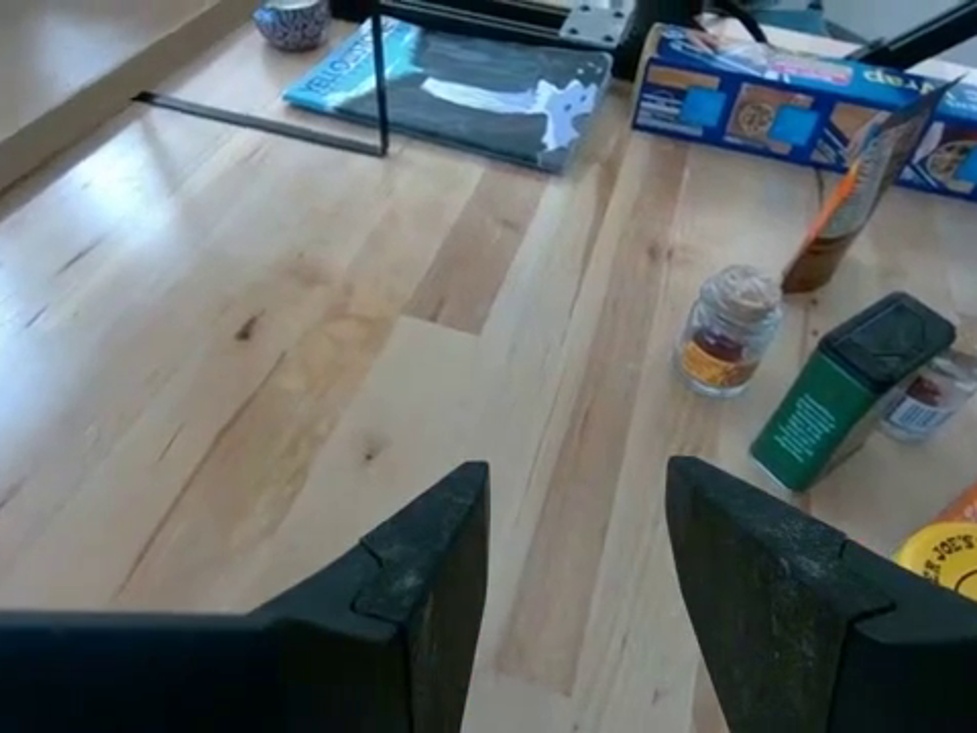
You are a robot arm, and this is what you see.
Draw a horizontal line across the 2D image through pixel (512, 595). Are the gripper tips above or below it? above
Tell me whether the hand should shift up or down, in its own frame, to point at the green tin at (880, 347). down
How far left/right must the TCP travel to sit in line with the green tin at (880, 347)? 5.3 in to the right
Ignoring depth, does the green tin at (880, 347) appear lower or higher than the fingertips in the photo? higher
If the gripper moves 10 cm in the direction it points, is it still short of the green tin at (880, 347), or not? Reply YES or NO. YES
